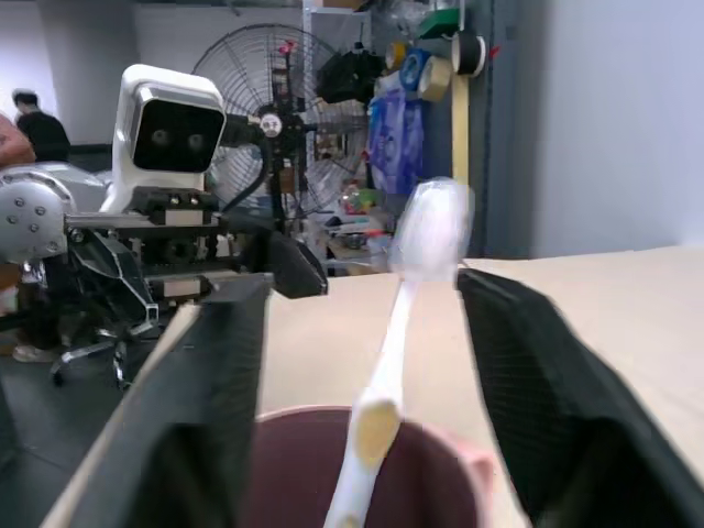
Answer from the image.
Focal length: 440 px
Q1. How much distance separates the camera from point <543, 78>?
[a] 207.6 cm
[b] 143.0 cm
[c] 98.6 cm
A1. c

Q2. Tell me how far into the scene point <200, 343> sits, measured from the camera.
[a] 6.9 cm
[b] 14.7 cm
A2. a

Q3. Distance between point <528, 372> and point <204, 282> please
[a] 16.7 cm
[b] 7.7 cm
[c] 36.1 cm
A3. a

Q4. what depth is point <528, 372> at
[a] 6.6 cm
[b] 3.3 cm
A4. a

